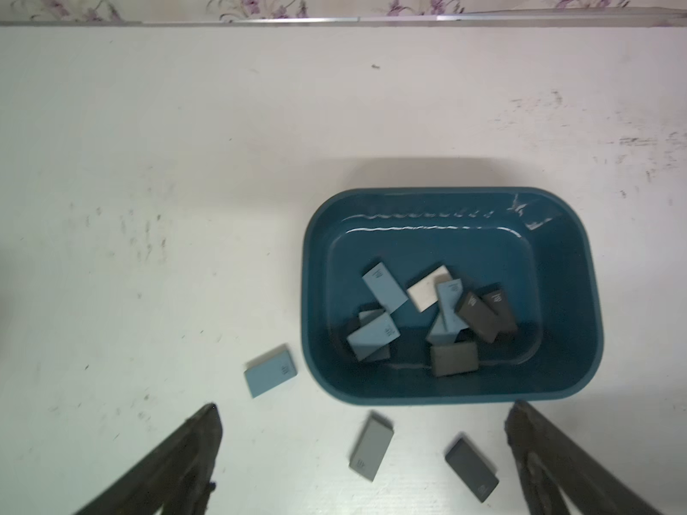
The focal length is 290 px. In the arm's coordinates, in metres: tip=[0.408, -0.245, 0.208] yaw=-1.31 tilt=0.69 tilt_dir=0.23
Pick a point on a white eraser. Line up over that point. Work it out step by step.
White eraser: pixel (423, 290)
Where the gripper would land: (361, 357)
Gap right in the picture ≈ 0.062 m
Gap up in the picture ≈ 0.059 m
Picture right, in the arm's axes = (cos(yaw), sin(yaw)) = (cos(-1.31), sin(-1.31)) = (0.258, -0.966)
Picture up, in the arm's axes = (-sin(yaw), cos(yaw)) = (0.966, 0.258)
Move = gap right × picture right + gap up × picture up = 0.062 × (0.258, -0.966) + 0.059 × (0.966, 0.258) = (0.073, -0.045) m
New position = tip + move = (0.408, -0.245) + (0.073, -0.045) = (0.481, -0.290) m
Length of the move = √(0.073² + (-0.045)²) = 0.086 m
Lined up before moving (within 0.02 m)? 0.086 ≥ 0.02, so no
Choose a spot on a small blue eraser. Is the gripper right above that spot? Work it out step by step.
Small blue eraser: pixel (380, 281)
Where the gripper would land: (361, 357)
Gap right in the picture ≈ 0.019 m
Gap up in the picture ≈ 0.067 m
Picture right, in the arm's axes = (cos(yaw), sin(yaw)) = (cos(-1.31), sin(-1.31)) = (0.258, -0.966)
Picture up, in the arm's axes = (-sin(yaw), cos(yaw)) = (0.966, 0.258)
Move = gap right × picture right + gap up × picture up = 0.019 × (0.258, -0.966) + 0.067 × (0.966, 0.258) = (0.070, -0.001) m
New position = tip + move = (0.408, -0.245) + (0.070, -0.001) = (0.478, -0.246) m
Length of the move = √(0.070² + (-0.001)²) = 0.070 m
Lined up (within 0.02 m)? 0.070 ≥ 0.02, so no
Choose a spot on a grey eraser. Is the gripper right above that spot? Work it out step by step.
Grey eraser: pixel (375, 440)
Where the gripper would land: (361, 357)
Gap right in the picture ≈ 0.012 m
Gap up in the picture ≈ -0.071 m
Picture right, in the arm's axes = (cos(yaw), sin(yaw)) = (cos(-1.31), sin(-1.31)) = (0.258, -0.966)
Picture up, in the arm's axes = (-sin(yaw), cos(yaw)) = (0.966, 0.258)
Move = gap right × picture right + gap up × picture up = 0.012 × (0.258, -0.966) + (-0.071) × (0.966, 0.258) = (-0.065, -0.030) m
New position = tip + move = (0.408, -0.245) + (-0.065, -0.030) = (0.343, -0.275) m
Length of the move = √((-0.065)² + (-0.030)²) = 0.072 m
Lined up (within 0.02 m)? 0.072 ≥ 0.02, so no
